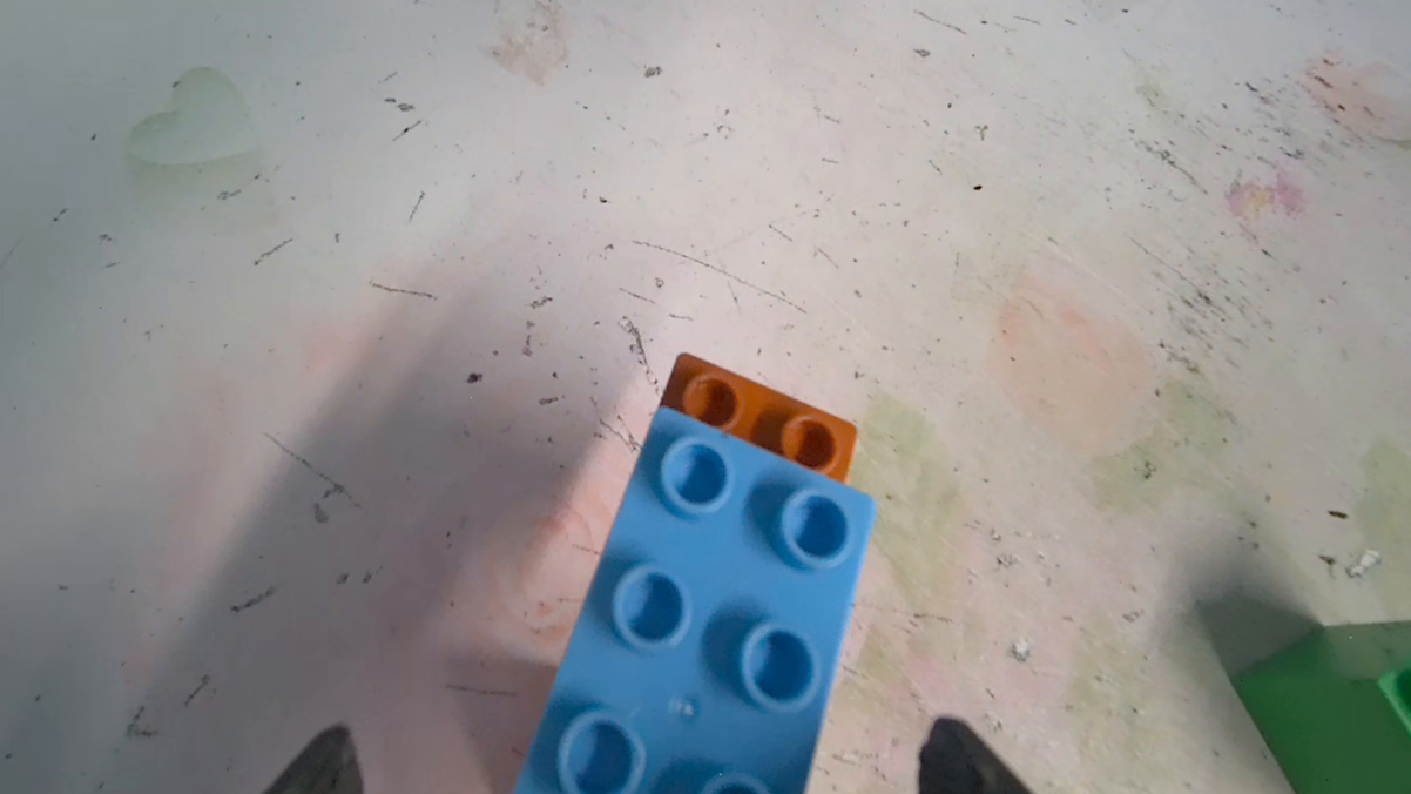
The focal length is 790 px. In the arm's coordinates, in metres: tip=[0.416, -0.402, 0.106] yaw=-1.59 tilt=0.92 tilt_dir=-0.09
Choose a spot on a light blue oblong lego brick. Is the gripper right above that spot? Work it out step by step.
Light blue oblong lego brick: pixel (697, 691)
Spot straight below the gripper: (641, 734)
Gap right in the image ≈ 0.006 m
Gap up in the image ≈ 0.004 m
Image right, in the arm's axes = (cos(yaw), sin(yaw)) = (cos(-1.59), sin(-1.59)) = (-0.019, -1.000)
Image up, in the arm's axes = (-sin(yaw), cos(yaw)) = (1.000, -0.019)
Move = gap right * image right + gap up * image up = 0.006 * (-0.019, -1.000) + 0.004 * (1.000, -0.019) = (0.004, -0.006) m
Target = tip + move = (0.416, -0.402) + (0.004, -0.006) = (0.420, -0.408) m
Distance to move = sqrt(0.004^2 + (-0.006)^2) = 0.007 m
Lined up (within 0.02 m)? 0.007 < 0.02, so yes
